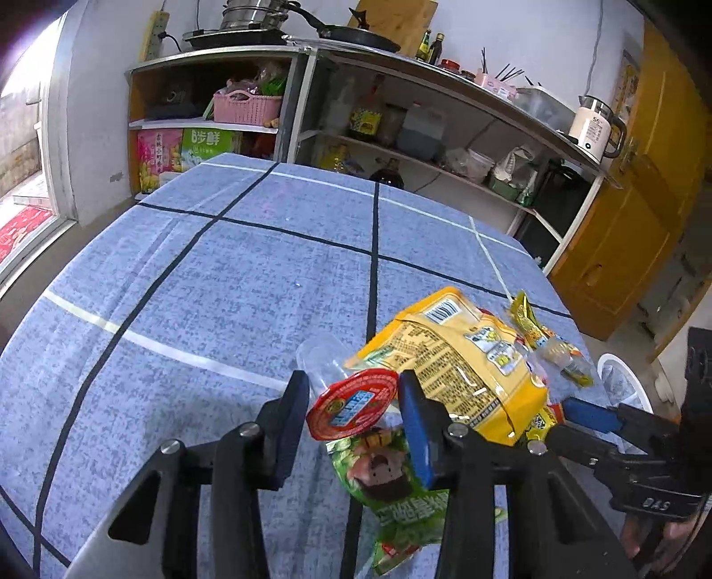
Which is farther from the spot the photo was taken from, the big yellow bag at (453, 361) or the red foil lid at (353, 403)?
big yellow bag

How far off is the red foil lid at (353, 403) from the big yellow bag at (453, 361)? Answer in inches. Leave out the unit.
2.6

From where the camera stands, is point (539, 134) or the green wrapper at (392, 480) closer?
green wrapper at (392, 480)

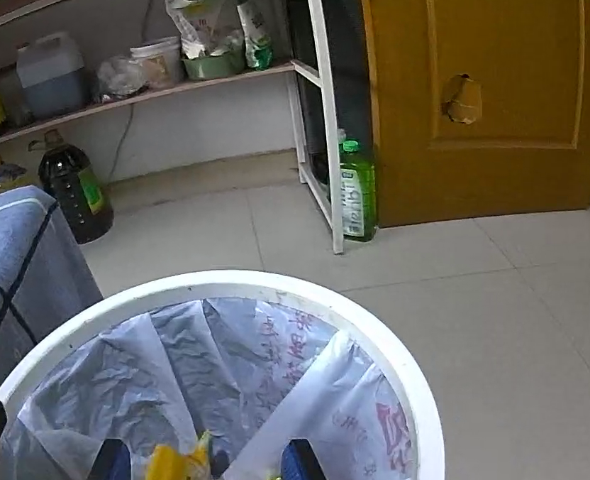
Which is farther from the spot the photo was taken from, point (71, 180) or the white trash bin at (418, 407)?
point (71, 180)

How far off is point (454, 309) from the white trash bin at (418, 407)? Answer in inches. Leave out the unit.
27.8

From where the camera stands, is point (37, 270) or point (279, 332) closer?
point (279, 332)

